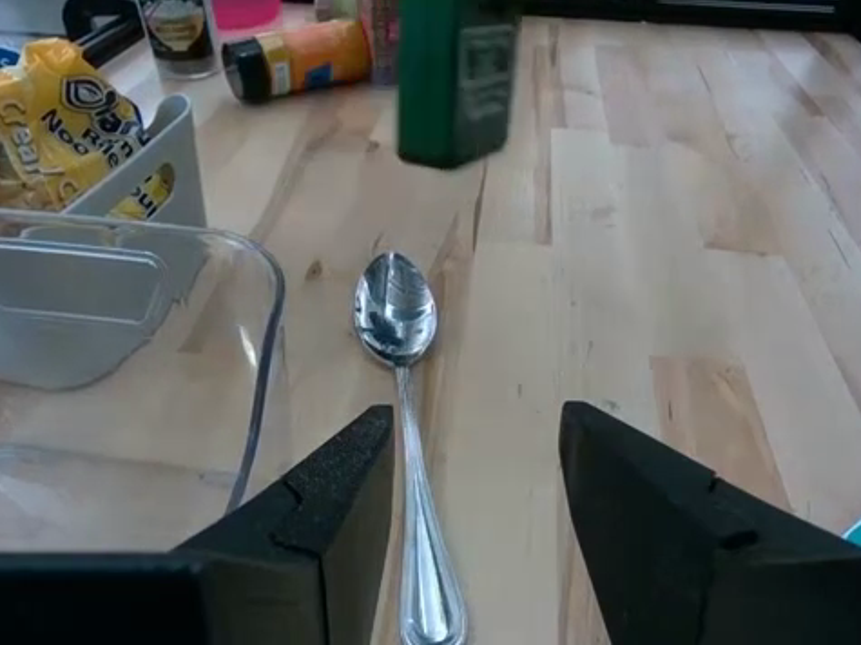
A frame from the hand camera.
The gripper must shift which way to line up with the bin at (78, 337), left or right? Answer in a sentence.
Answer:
To grasp the bin at (78, 337), the jaws have to slide left.
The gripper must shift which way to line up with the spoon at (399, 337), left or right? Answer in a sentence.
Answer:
To grasp the spoon at (399, 337), the jaws have to slide left.
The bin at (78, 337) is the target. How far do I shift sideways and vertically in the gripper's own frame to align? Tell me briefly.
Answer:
Shift 15.3 cm to the left and 3.1 cm down.
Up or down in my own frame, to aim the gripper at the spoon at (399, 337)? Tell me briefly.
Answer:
The gripper should go down.
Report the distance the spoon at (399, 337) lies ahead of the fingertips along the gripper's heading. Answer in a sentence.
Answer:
To be level with the spoon at (399, 337), the gripper must still advance 15.0 cm.
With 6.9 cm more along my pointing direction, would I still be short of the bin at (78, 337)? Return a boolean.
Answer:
true
